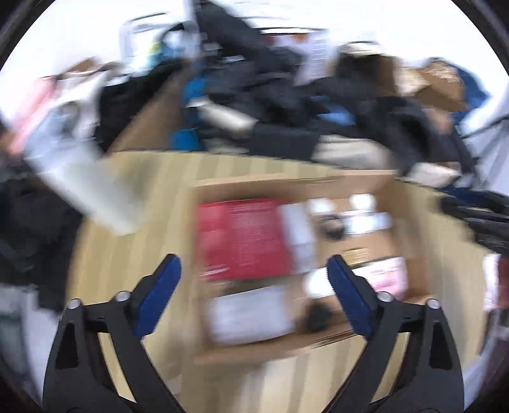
If one arm comes in from the left edge of the photo and another from the right, which arm is nearer to the cardboard box @ (x=400, y=241), right or left? Answer: right
Suppose a camera move to centre the cardboard box @ (x=400, y=241) is too small. Which side of centre will the cardboard box @ (x=400, y=241) still be on, right or left? Answer: right
